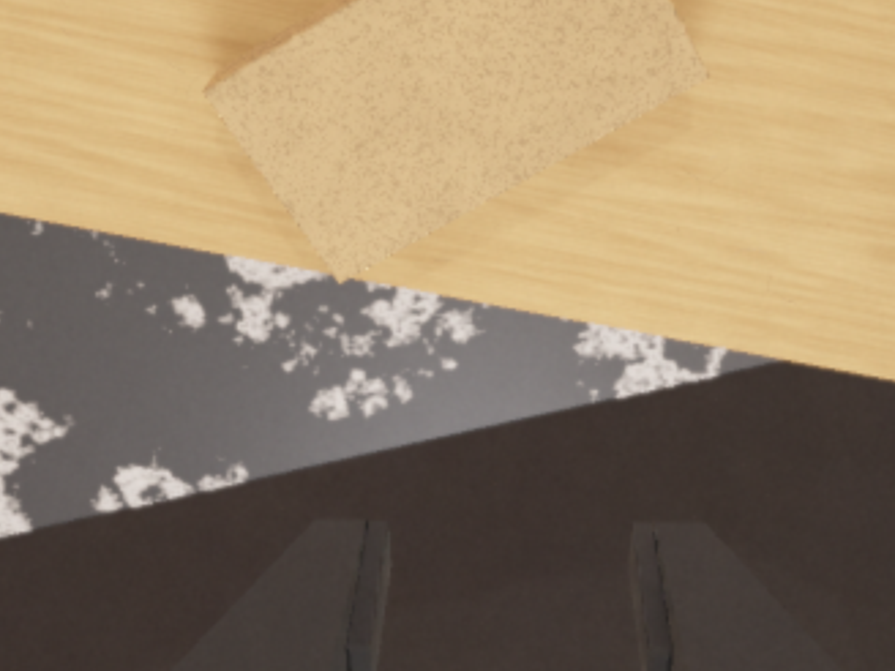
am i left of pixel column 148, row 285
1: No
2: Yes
1
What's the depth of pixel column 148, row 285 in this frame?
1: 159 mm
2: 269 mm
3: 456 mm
3
